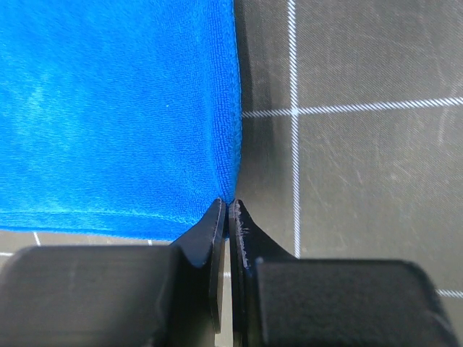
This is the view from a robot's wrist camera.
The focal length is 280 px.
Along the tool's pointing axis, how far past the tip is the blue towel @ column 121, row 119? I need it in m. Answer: 0.052 metres
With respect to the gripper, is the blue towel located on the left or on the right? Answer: Left
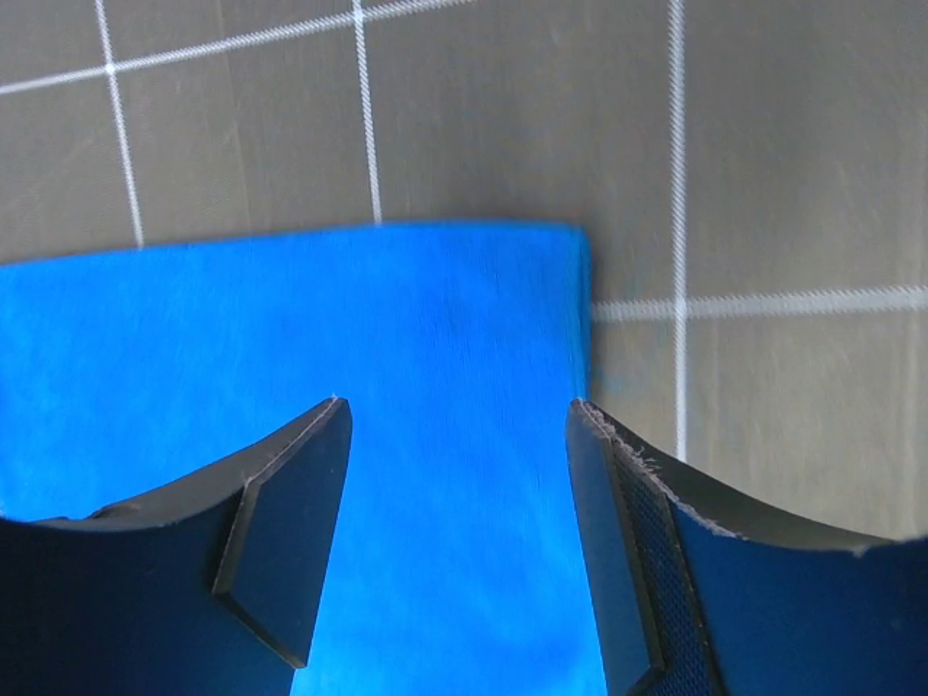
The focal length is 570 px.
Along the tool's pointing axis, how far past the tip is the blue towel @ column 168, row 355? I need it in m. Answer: 0.068 metres
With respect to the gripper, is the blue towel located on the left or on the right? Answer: Left
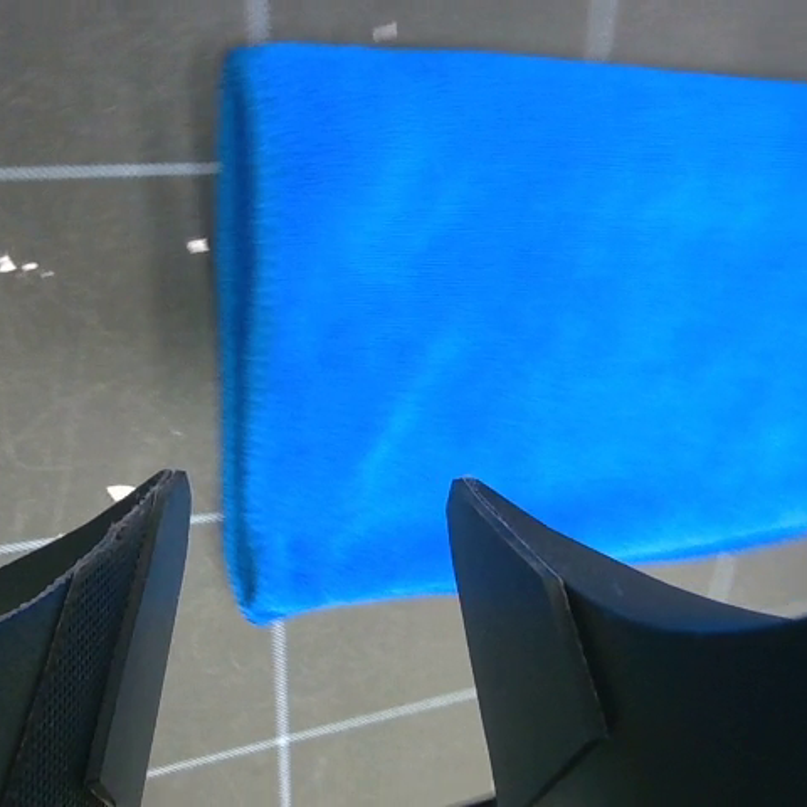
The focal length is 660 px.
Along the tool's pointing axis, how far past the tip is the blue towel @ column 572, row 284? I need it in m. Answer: 0.085 metres
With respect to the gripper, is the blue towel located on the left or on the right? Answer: Right
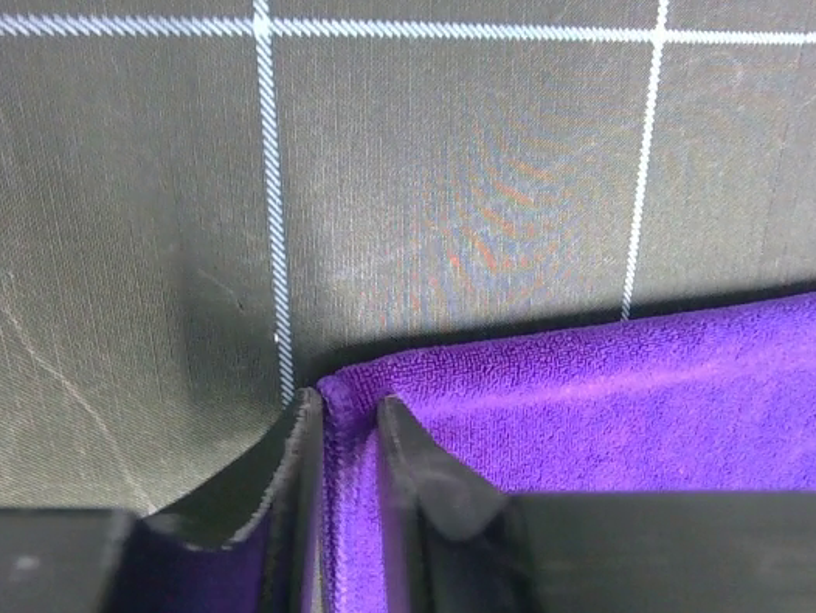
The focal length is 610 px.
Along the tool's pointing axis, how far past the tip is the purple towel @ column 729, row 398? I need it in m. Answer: 0.029 metres
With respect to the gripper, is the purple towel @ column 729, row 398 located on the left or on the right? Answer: Right
